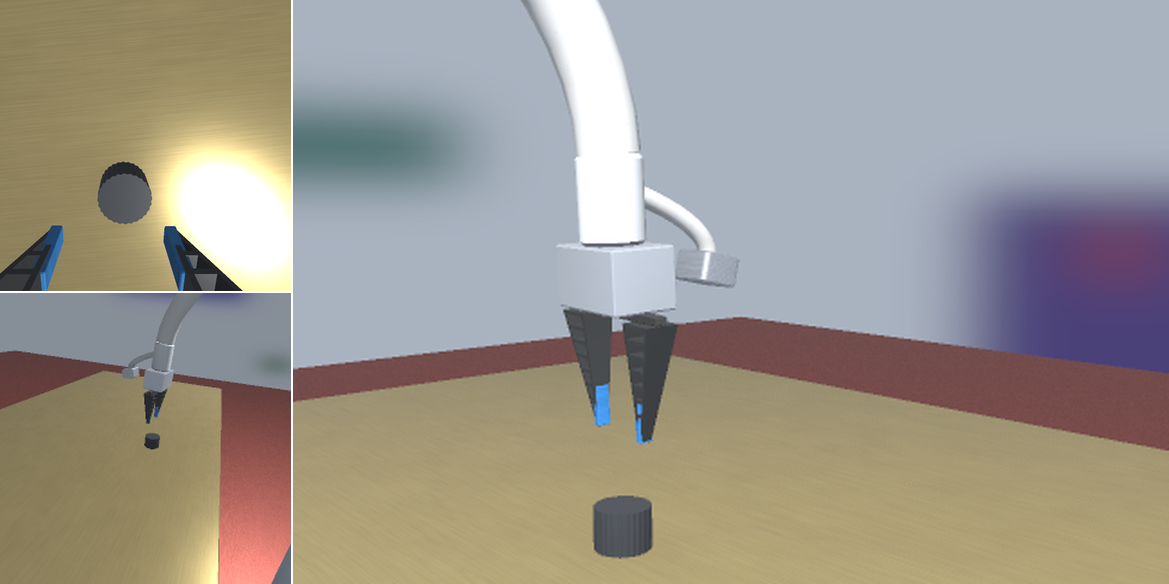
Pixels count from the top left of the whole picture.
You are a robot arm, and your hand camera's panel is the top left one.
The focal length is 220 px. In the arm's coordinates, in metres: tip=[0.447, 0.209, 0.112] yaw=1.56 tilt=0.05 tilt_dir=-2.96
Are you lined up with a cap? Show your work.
Cap: at (124, 193)
Going straight down, the gripper lands at: (115, 193)
Offset right in the image ≈ 0.007 m
Offset up in the image ≈ 0.000 m
Image right, in the arm's axes = (cos(yaw), sin(yaw)) = (cos(1.56), sin(1.56)) = (0.011, 1.000)
Image up, in the arm's axes = (-sin(yaw), cos(yaw)) = (-1.000, 0.011)
Move = offset right * image right + offset up * image up = 0.007 * (0.011, 1.000) + 0.000 * (-1.000, 0.011) = (0.000, 0.007) m
New position = tip + move = (0.447, 0.209) + (0.000, 0.007) = (0.447, 0.216) m
Length of the move = sqrt(0.000^2 + 0.007^2) = 0.007 m
Lined up (within 0.02 m)? 0.007 < 0.02, so yes
